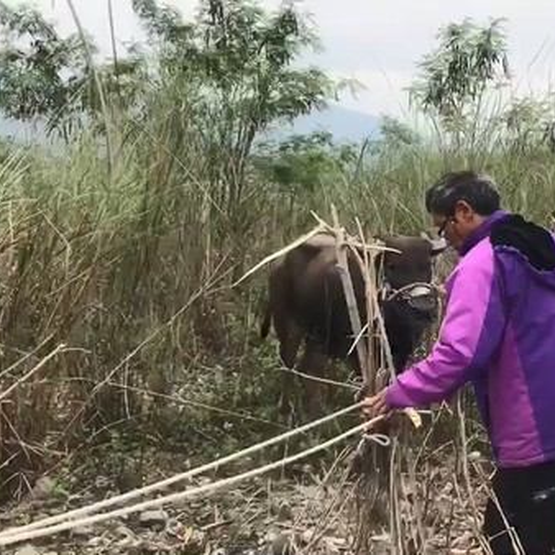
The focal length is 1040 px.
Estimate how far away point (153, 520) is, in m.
4.266
